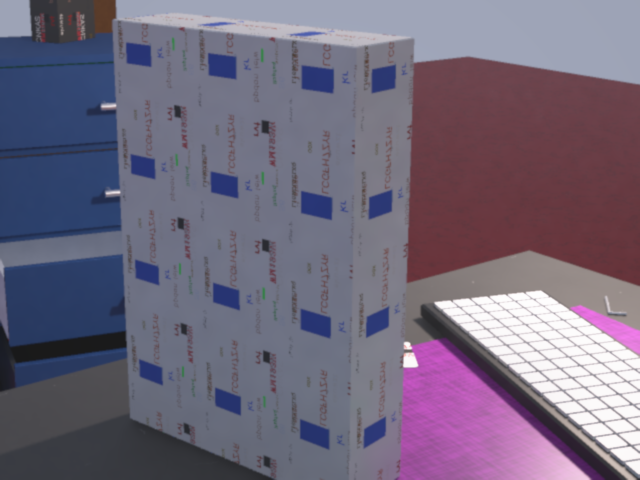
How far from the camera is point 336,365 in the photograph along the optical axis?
711 millimetres

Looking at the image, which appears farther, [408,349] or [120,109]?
[408,349]

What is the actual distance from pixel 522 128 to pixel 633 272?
1937 mm

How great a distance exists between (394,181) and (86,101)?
122.3 cm

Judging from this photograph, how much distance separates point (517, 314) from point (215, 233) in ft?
1.247

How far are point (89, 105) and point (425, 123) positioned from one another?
3305 mm

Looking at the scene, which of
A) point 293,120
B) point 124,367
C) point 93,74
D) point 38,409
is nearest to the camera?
point 293,120

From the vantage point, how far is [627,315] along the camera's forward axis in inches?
42.46

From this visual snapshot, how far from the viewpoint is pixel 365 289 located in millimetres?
700

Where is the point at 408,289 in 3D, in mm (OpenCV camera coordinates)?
(89, 50, 1143)

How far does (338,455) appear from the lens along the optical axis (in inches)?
28.65

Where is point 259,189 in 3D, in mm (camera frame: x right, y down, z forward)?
(-38, -32, 718)

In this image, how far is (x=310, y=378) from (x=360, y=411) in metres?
0.038

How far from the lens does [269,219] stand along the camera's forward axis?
2.358 ft

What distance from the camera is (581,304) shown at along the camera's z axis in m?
1.106

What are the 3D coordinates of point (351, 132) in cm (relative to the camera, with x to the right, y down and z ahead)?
(1.8, -6.3, 66.1)

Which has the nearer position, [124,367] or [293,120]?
[293,120]

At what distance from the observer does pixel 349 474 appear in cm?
72.6

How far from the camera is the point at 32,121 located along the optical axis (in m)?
1.809

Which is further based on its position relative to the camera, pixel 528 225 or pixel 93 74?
pixel 528 225

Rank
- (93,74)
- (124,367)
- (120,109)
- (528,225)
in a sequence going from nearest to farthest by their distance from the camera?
(120,109) → (124,367) → (93,74) → (528,225)

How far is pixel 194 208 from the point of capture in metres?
0.760

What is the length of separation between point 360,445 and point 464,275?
19.01 inches
